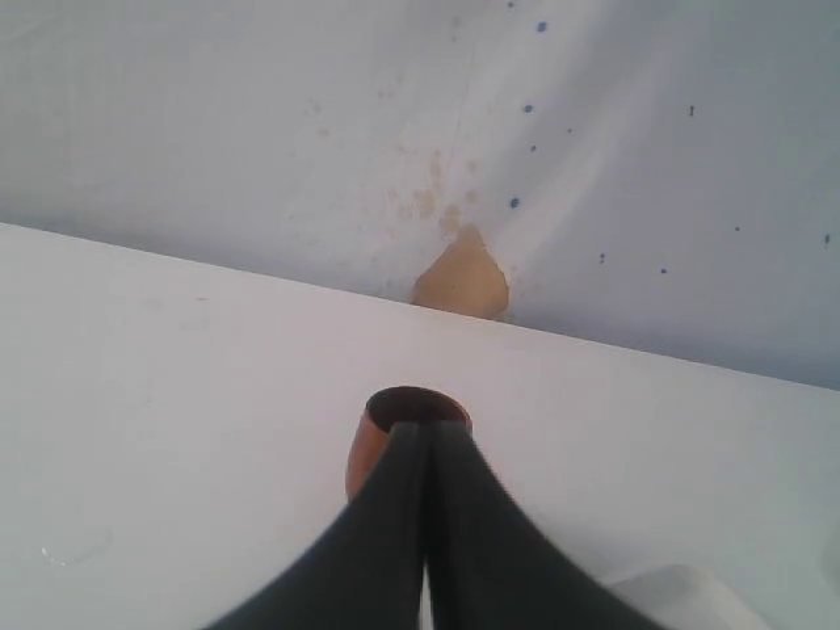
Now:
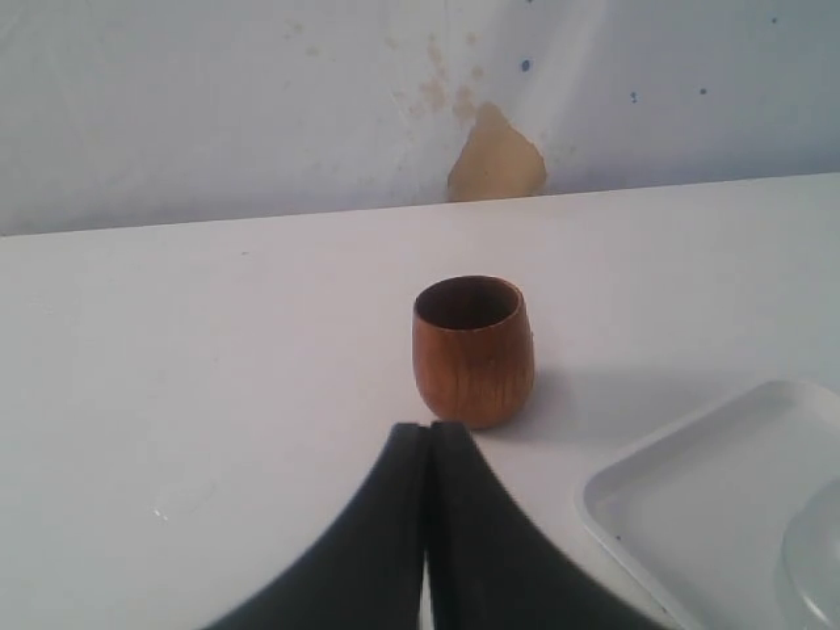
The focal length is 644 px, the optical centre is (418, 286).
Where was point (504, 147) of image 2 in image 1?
[476, 268]
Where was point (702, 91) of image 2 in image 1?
[663, 270]
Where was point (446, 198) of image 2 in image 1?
[411, 300]
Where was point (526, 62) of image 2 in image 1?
[516, 200]
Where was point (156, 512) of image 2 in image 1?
[44, 553]
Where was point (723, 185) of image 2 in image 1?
[663, 359]
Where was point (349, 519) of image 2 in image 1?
on the gripper
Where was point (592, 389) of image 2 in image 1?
hidden
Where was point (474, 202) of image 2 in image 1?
[435, 311]
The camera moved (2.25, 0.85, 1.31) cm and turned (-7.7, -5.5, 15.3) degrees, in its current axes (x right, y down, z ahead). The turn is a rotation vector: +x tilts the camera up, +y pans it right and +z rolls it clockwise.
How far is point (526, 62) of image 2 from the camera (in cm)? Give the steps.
Same point in image 1: (516, 200)
Lens distortion: small
Corrected for the turn = (516, 200) rotated by (7.7, 5.5, -15.3) degrees = (544, 76)
Parallax in x = 544 - 526 = 18 px
Pixels from centre = 544 - 418 = 126 px
Depth = (focal length * move right - pixels from centre * move ahead) / parallax = (644 * 2.25 - 126 * 1.31) / 18 = (1449 - 165.06) / 18 = 1283.94 / 18 = 71.3 cm
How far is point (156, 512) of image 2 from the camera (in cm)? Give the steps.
Same point in image 1: (44, 553)
Lens distortion: small
Corrected for the turn = (44, 553) rotated by (7.7, 5.5, -15.3) degrees = (202, 520)
Parallax in x = 202 - 156 = 46 px
Pixels from centre = 202 - 418 = -216 px
Depth = (focal length * move right - pixels from centre * move ahead) / parallax = (644 * 2.25 - (-216) * 1.31) / 46 = (1449 - (-282.96)) / 46 = 1731.96 / 46 = 37.7 cm
